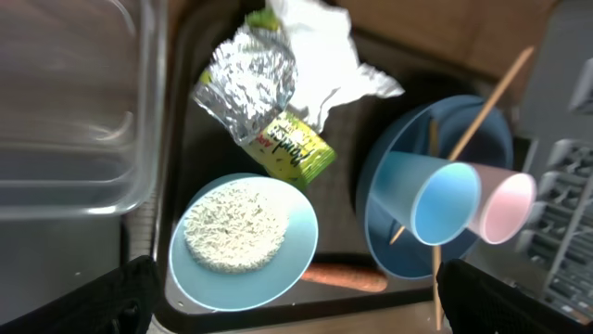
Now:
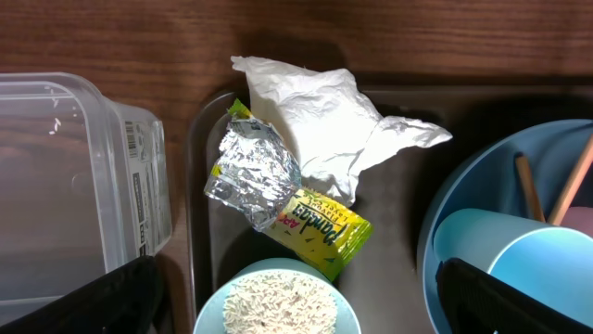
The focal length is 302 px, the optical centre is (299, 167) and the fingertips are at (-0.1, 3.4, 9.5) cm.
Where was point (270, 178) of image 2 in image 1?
[256, 97]
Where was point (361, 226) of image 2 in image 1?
[325, 153]
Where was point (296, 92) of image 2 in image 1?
[304, 20]
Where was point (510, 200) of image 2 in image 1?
[419, 151]
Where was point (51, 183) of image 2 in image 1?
out of view
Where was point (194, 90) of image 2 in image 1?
out of view
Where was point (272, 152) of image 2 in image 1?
[266, 72]
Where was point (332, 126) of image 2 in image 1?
[322, 61]
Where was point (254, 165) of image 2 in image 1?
[243, 81]
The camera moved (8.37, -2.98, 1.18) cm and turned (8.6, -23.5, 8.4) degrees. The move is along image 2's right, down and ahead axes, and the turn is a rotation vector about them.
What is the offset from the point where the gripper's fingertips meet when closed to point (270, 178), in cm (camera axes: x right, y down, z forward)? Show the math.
Same point in image 1: (256, 97)
Lens distortion: small
Corrected for the turn = (256, 97) rotated by (-8.6, 23.5, -8.4) degrees = (375, 141)
Disparity in x = 375 - 270 = 105 px
Pixels from centre = 375 - 299 = 76 px
Depth = (focal length * move right - pixels from centre * move ahead) / disparity = (302 * 8.37 - 76 * 1.18) / 105 = (2527.74 - 89.68) / 105 = 2438.06 / 105 = 23.2 cm
Right of the camera = (x - centre x) * depth / focal length = (270 - 299) * 23.2 / 302 = -2.2 cm
Down from the camera = (y - centre y) * depth / focal length = (178 - 167) * 23.2 / 302 = 0.8 cm
From the fingertips = (right, down, depth) - fingertips = (-2.2, 0.8, 23.2) - (-0.1, 3.4, 9.5) = (-2.1, -2.6, 13.7) cm
If I closed now, would that point be between the fingertips? no
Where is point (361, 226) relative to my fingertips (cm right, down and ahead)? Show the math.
Same point in image 1: (325, 153)
Lens distortion: small
Corrected for the turn = (325, 153) rotated by (-8.6, 23.5, -8.4) degrees = (463, 186)
Disparity in x = 463 - 361 = 102 px
Pixels from centre = 463 - 299 = 164 px
Depth = (focal length * move right - pixels from centre * move ahead) / disparity = (302 * 8.37 - 164 * 1.18) / 102 = (2527.74 - 193.52) / 102 = 2334.22 / 102 = 22.9 cm
Right of the camera = (x - centre x) * depth / focal length = (361 - 299) * 22.9 / 302 = 4.7 cm
Down from the camera = (y - centre y) * depth / focal length = (226 - 167) * 22.9 / 302 = 4.5 cm
From the fingertips = (right, down, depth) - fingertips = (4.7, 4.5, 22.9) - (-0.1, 3.4, 9.5) = (4.8, 1.1, 13.4) cm
If I closed now, would that point be between the fingertips? no
